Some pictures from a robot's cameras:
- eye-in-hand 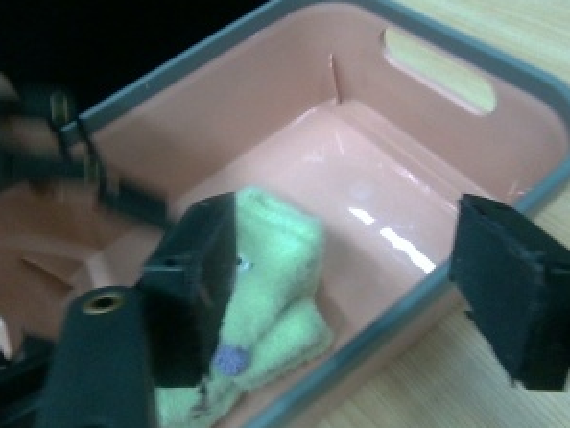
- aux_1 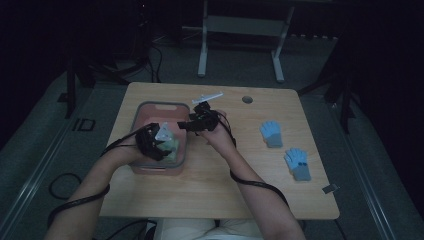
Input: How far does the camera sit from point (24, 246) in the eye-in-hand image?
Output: approximately 25.0 cm
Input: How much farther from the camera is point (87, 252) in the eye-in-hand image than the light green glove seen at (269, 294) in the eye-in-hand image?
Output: approximately 9.8 cm
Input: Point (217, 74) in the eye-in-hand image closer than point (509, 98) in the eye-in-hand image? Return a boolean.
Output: false
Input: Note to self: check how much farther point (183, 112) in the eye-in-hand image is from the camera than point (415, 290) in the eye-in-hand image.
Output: approximately 12.7 cm
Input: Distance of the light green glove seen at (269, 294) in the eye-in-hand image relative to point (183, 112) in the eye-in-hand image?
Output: approximately 13.6 cm
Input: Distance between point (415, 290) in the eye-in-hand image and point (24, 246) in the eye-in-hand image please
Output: approximately 22.6 cm
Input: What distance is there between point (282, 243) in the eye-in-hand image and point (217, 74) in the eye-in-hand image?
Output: approximately 12.4 cm
